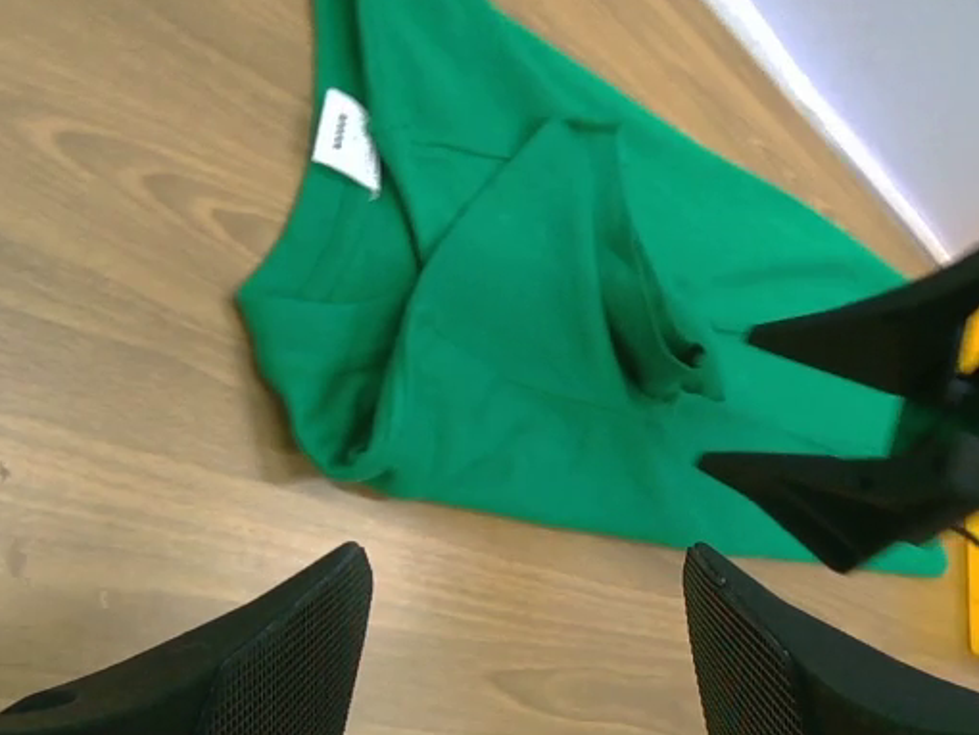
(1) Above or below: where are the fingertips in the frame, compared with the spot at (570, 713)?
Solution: above
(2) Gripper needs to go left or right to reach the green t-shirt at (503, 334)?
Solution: left
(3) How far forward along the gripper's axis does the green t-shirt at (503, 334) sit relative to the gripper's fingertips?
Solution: approximately 17.8 centimeters
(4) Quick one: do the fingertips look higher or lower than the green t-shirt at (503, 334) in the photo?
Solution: lower
